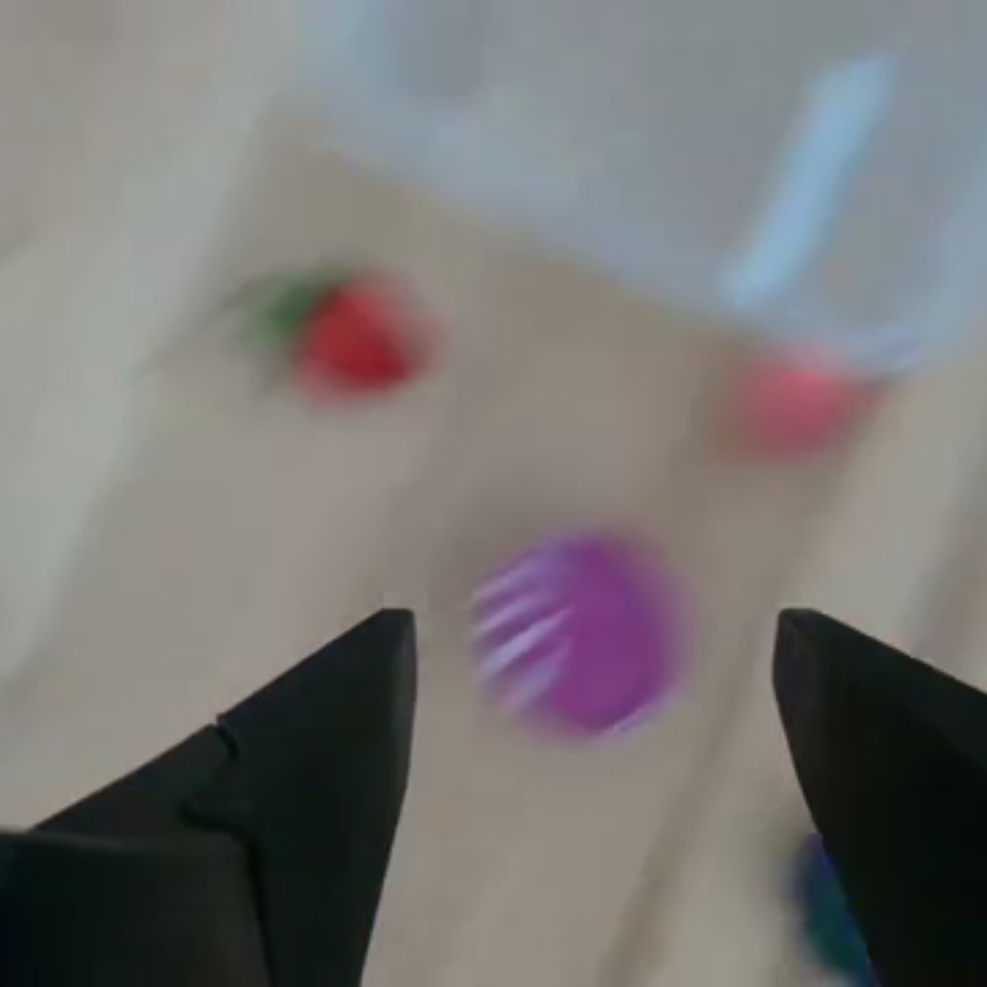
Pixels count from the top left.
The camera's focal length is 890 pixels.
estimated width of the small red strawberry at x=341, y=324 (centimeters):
3.5
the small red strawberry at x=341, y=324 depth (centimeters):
24.9
